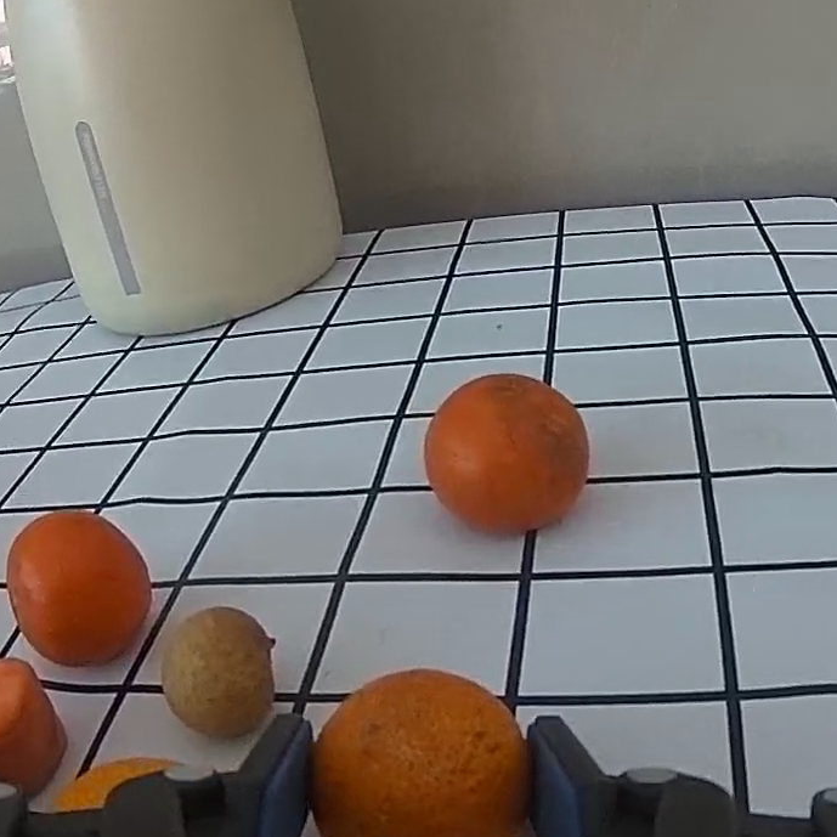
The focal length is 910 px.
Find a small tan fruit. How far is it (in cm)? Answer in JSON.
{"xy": [218, 673], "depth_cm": 18.1}
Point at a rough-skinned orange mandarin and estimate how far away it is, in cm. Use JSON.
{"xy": [422, 778], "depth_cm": 12.3}
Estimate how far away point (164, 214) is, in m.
0.35
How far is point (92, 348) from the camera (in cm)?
39.8
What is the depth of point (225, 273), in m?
0.37
